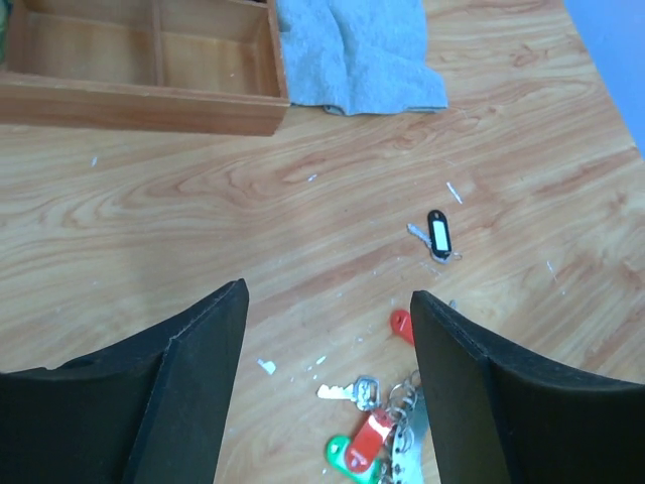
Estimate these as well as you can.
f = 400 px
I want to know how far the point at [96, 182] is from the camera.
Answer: 27.2 cm
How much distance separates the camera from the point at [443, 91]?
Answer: 40.4 cm
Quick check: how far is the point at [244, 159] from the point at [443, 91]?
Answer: 22.3 cm
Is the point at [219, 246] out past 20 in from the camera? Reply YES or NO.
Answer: NO
